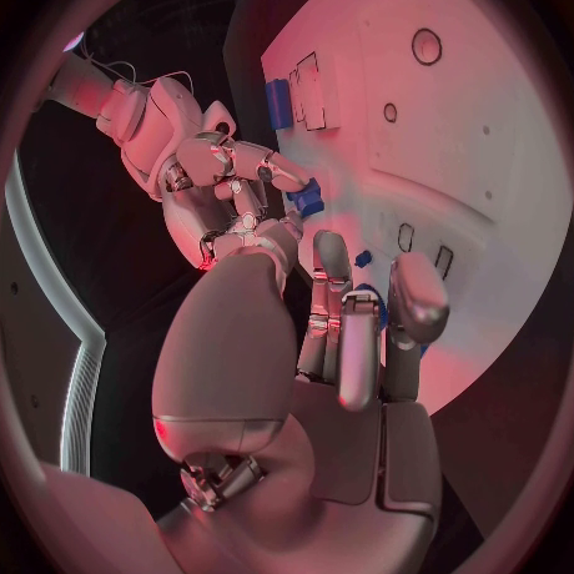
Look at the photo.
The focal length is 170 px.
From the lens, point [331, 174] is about 7.3 in away.
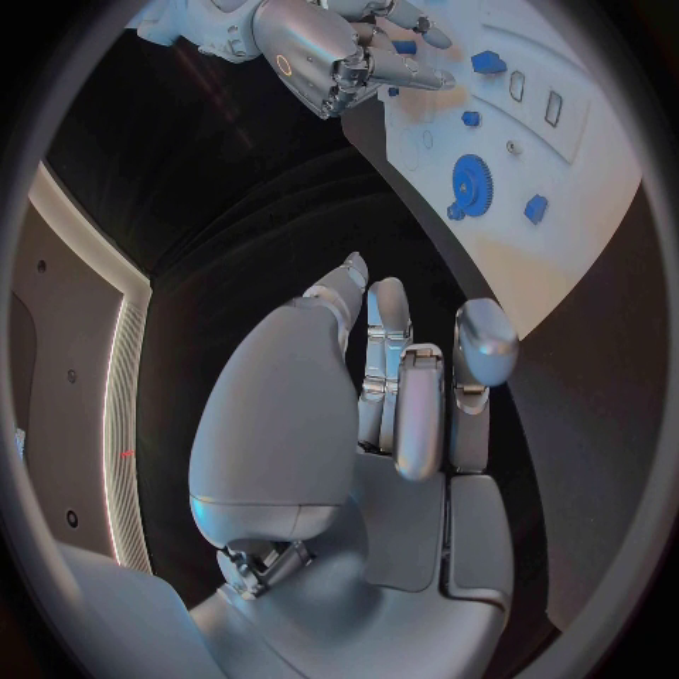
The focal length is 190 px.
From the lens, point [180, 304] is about 33.7 in away.
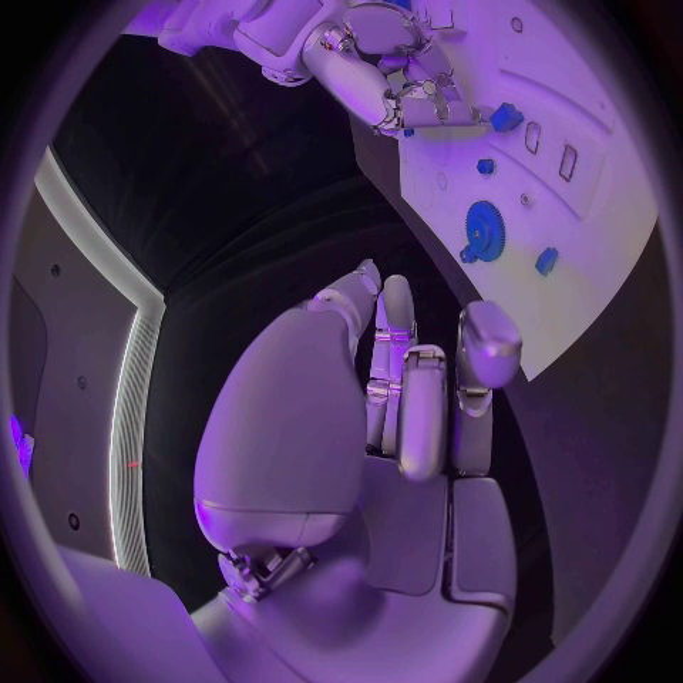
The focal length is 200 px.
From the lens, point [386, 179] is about 16.7 in away.
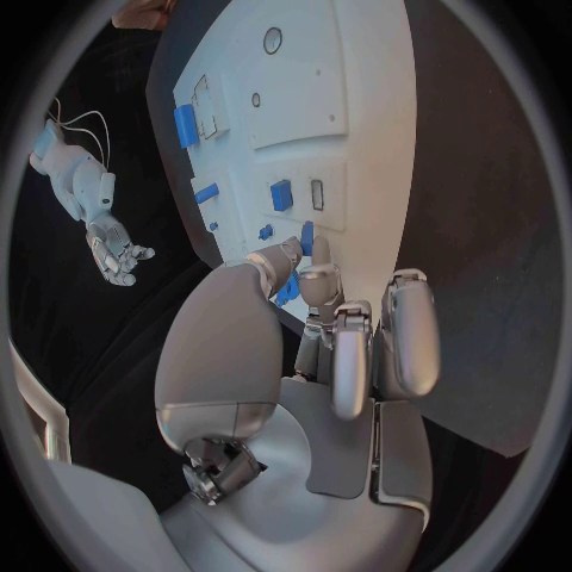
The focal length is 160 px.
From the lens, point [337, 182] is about 4.6 in away.
